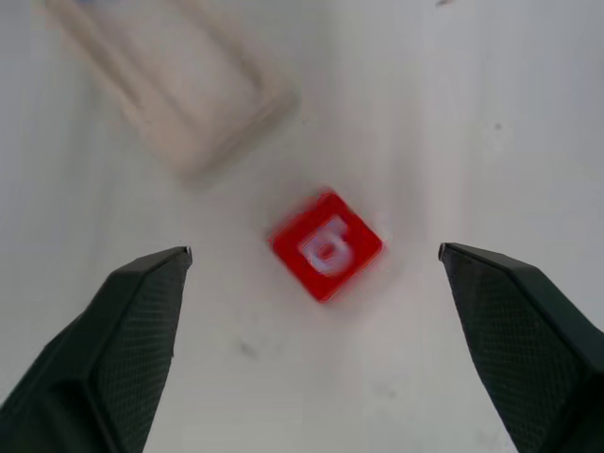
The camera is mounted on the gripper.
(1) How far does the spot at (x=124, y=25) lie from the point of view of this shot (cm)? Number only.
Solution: 21.4
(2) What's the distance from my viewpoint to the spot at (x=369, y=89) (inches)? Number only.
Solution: 7.9
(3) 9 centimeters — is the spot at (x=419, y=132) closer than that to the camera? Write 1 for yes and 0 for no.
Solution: 0
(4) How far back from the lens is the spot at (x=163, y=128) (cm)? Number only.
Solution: 19.5
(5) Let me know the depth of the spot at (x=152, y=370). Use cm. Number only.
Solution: 7.6
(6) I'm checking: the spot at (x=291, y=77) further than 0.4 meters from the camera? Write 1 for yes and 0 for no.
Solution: 0
